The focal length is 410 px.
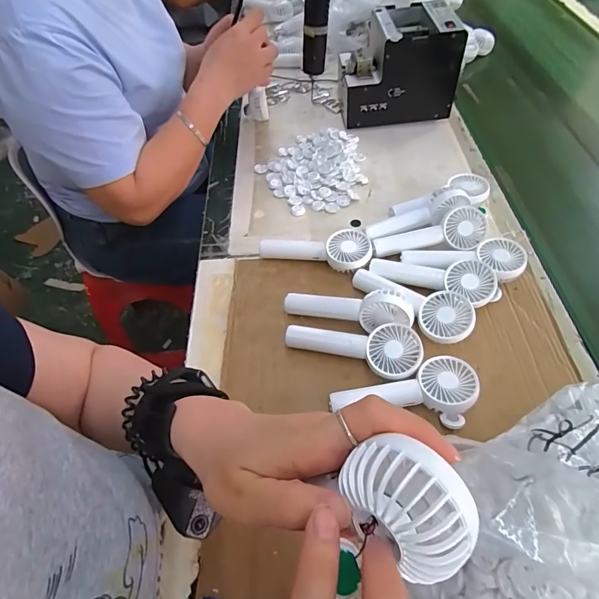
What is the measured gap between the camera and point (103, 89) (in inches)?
20.45

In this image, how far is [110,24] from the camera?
0.557 meters

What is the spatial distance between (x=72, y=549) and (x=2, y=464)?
5.5cm

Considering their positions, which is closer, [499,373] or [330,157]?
[499,373]

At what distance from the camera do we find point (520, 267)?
0.478 m

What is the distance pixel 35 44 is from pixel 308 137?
39.8cm

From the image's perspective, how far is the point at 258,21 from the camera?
59.4 cm

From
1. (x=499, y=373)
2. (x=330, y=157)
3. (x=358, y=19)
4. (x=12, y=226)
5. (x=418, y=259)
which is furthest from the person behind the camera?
(x=12, y=226)

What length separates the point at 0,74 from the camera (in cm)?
47.4

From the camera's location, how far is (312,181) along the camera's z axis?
2.054 ft

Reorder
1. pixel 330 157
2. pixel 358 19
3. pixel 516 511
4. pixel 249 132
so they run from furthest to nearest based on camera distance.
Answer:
pixel 358 19, pixel 249 132, pixel 330 157, pixel 516 511

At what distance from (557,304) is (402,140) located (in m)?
0.392

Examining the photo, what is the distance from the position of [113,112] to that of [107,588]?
52.6cm

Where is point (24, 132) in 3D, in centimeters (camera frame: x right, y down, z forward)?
(-34.9, -21.2, 51.7)

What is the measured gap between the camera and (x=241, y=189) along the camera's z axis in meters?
0.644

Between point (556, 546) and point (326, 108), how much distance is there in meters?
0.742

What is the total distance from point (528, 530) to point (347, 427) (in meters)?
0.147

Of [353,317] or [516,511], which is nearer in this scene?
[516,511]

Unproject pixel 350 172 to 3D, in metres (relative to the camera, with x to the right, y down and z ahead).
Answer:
(0.080, -0.199, 0.637)

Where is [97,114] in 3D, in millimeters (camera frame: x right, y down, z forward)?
(-257, -236, 519)

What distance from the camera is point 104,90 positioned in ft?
1.708

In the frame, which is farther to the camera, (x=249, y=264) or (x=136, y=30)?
(x=136, y=30)

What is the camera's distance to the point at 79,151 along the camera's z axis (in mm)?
531
